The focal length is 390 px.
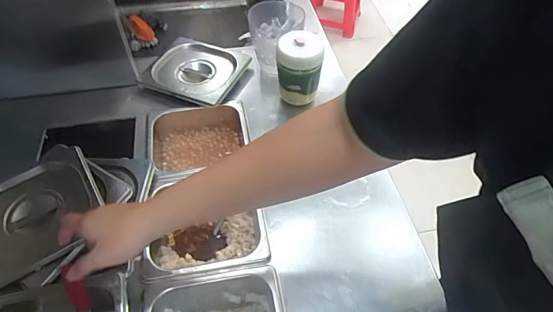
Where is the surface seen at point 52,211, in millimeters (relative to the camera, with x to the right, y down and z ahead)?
(-309, 77, 542)

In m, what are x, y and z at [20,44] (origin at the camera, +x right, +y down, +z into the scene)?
(-0.474, -0.206, 0.729)

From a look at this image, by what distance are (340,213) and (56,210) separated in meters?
0.40

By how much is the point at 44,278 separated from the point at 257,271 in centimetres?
26.3

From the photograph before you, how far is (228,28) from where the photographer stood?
1.50 m

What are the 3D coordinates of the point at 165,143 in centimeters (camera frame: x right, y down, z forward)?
(-20.2, -2.3, 71.7)

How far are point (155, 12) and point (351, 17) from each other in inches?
46.47

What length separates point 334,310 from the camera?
494mm

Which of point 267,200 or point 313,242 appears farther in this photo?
point 313,242

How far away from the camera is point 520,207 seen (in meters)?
0.21

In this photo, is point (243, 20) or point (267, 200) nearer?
point (267, 200)

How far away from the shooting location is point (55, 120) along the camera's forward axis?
2.395ft

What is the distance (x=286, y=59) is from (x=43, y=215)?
1.382 ft

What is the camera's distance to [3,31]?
2.307ft

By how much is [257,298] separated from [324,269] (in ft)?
0.34

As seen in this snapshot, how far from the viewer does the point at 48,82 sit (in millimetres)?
721

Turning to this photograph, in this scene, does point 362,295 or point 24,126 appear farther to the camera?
point 24,126

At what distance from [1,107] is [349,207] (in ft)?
2.06

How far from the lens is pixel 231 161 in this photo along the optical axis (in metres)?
0.39

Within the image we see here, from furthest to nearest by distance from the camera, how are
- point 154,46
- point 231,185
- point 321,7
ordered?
point 321,7, point 154,46, point 231,185

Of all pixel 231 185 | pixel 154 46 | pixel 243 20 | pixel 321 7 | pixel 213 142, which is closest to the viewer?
pixel 231 185

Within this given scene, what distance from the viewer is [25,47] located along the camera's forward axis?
0.73 metres

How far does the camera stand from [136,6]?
4.441 ft
